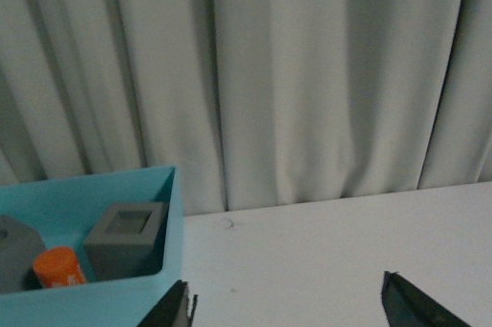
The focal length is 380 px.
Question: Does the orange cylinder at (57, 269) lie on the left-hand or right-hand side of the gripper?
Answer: left

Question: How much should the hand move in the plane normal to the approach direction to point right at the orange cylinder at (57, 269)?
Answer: You'd move 21.7cm to the left and 21.6cm down.

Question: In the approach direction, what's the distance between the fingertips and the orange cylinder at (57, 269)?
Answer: About 25.9cm, forward only.

